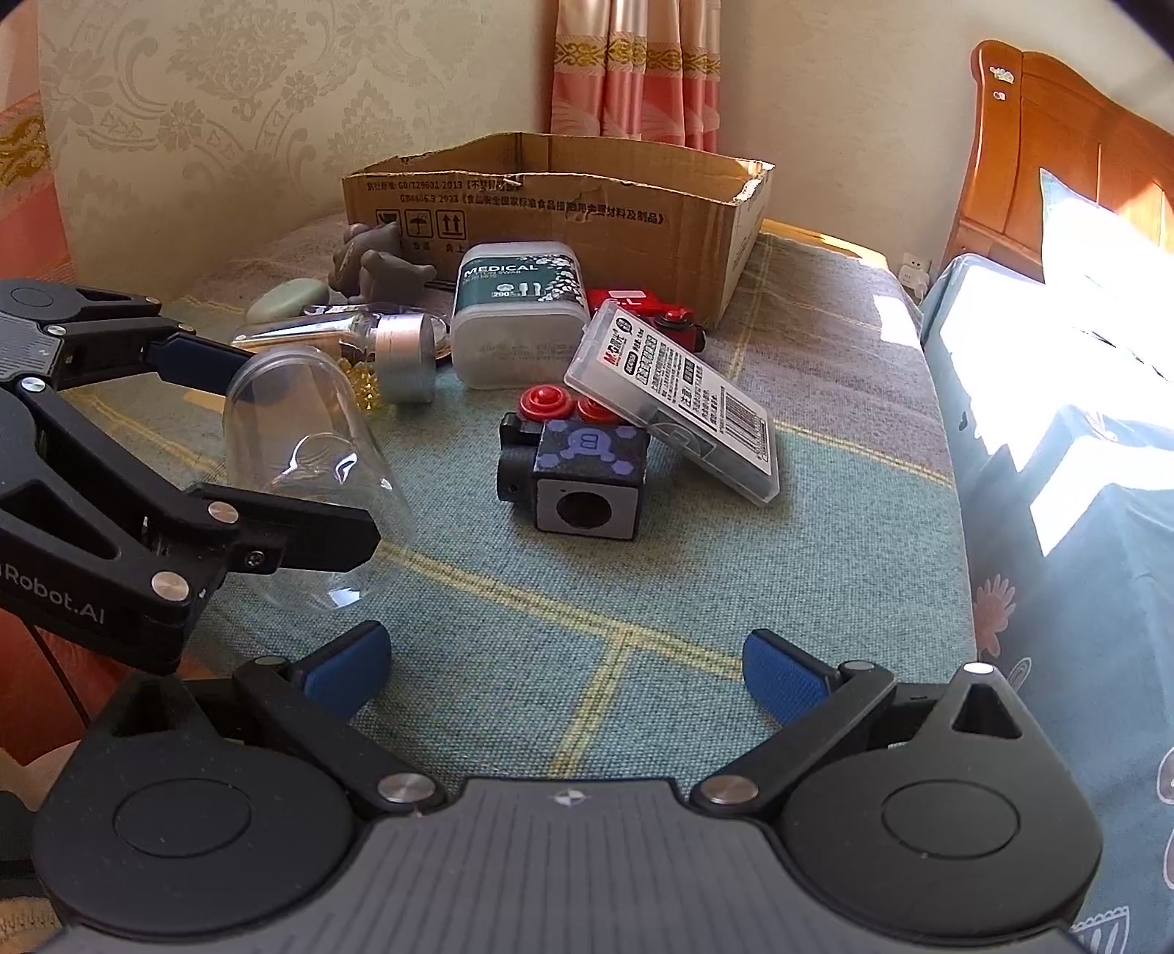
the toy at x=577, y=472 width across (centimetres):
4.8
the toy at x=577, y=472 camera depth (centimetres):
16.9
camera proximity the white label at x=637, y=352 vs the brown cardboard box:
white label
